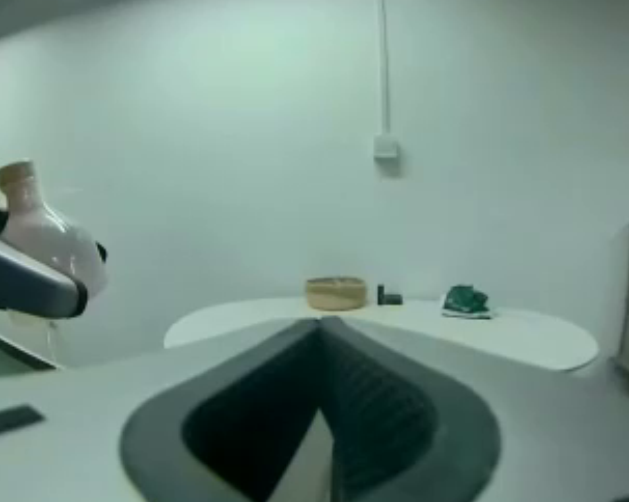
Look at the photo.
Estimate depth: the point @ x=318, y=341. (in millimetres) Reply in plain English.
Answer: The point @ x=318, y=341 sits 114 millimetres from the camera.
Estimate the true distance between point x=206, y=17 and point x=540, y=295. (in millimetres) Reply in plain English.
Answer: Between point x=206, y=17 and point x=540, y=295, the distance is 1932 millimetres.
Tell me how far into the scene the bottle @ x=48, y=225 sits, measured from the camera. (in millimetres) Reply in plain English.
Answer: From the lens, the bottle @ x=48, y=225 is about 172 millimetres away.
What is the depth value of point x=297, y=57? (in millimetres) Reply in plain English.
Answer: Point x=297, y=57 has a depth from the camera of 1124 millimetres.
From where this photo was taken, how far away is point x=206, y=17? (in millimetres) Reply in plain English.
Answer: Looking through the camera, point x=206, y=17 is about 1142 millimetres away.
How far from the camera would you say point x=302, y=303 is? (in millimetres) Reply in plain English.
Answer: The distance from the camera to point x=302, y=303 comes out to 1212 millimetres.
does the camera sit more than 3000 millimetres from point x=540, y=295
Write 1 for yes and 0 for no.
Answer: 0
